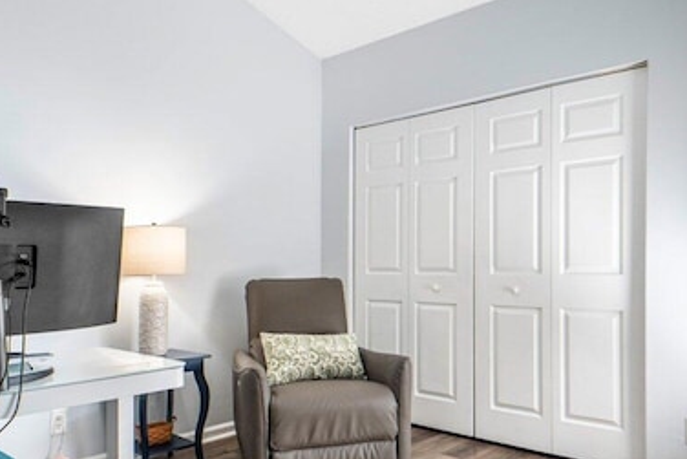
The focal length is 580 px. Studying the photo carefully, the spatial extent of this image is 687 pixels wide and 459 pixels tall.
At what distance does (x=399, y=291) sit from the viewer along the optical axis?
383cm

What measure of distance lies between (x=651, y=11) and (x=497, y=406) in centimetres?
216

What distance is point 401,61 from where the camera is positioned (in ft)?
12.7

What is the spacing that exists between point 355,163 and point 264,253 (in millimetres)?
939

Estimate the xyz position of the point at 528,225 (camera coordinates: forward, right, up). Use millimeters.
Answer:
(3344, 1011, 12)

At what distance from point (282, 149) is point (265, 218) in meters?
0.50

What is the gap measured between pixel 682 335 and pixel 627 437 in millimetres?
598

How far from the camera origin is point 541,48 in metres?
3.32

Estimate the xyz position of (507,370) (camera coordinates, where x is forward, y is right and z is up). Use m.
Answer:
(3.37, 0.92, -0.81)

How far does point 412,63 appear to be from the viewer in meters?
3.83

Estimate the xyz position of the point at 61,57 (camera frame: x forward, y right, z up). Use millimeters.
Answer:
(2703, -1360, 824)

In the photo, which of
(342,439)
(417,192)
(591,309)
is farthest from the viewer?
(417,192)

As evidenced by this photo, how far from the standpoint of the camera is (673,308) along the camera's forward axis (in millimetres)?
2832

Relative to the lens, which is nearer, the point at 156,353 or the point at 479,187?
the point at 156,353

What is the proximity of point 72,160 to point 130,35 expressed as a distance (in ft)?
2.52

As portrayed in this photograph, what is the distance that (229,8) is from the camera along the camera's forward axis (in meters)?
3.57

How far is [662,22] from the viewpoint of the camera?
9.72ft

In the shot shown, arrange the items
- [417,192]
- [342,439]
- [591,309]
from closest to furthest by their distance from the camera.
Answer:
[342,439], [591,309], [417,192]

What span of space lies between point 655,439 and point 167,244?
250 cm

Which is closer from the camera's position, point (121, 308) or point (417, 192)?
point (121, 308)

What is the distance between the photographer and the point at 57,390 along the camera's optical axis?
1360 millimetres

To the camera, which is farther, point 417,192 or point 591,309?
point 417,192

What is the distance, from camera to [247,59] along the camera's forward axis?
3683mm
